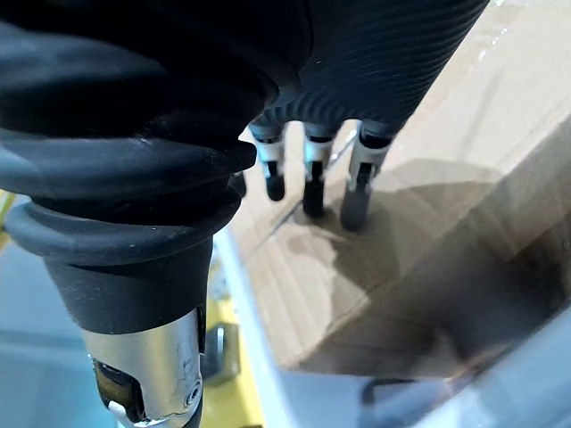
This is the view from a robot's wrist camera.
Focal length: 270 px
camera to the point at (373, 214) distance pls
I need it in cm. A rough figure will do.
Around 15 centimetres
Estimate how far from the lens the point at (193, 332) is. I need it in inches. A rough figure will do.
Around 3 inches
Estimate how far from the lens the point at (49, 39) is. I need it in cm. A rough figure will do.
Around 3 centimetres
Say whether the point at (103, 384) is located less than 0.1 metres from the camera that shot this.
Yes
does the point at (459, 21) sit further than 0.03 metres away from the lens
Yes
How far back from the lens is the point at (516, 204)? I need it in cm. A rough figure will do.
Around 13 centimetres
